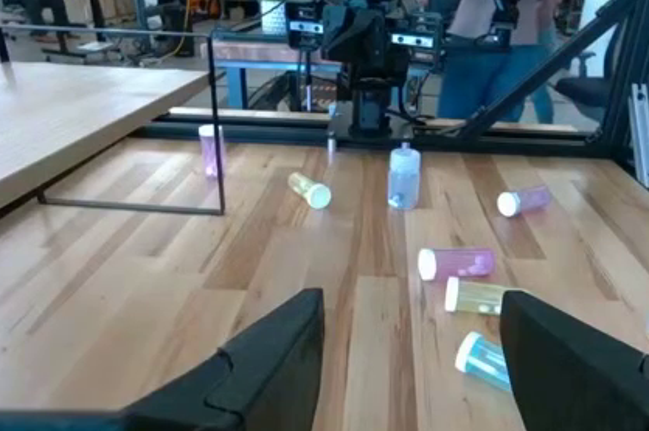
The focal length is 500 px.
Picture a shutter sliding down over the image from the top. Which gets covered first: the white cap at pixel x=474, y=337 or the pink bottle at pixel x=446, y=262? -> the pink bottle
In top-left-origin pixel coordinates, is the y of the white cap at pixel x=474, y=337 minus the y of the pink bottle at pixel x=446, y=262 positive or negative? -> positive
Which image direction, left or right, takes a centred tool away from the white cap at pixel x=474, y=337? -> left
